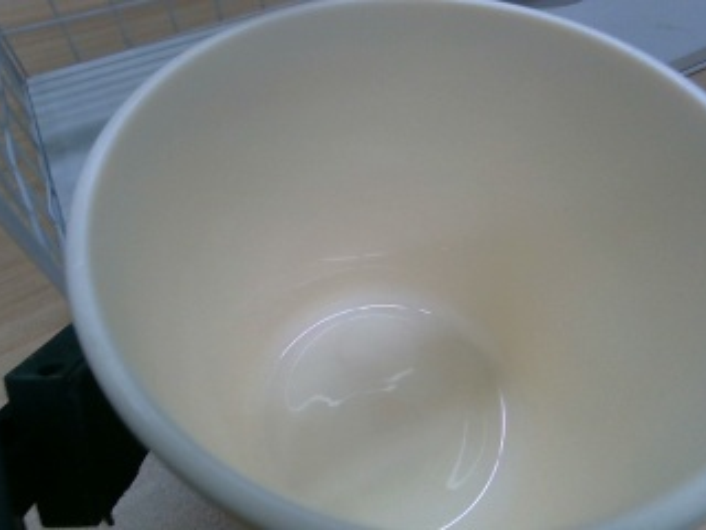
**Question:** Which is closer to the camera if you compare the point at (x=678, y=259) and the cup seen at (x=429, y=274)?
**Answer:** The point at (x=678, y=259) sits closer.

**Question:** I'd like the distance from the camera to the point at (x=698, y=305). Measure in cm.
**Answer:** Roughly 7.8 cm from the viewpoint.

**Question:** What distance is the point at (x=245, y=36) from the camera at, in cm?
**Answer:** Its depth is about 8.5 cm.

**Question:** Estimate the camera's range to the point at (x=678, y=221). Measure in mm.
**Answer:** I'd estimate 84 mm.

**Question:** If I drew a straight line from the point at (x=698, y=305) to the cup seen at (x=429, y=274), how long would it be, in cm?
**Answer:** ~6.5 cm

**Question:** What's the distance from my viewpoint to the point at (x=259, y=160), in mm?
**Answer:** That's 99 mm.

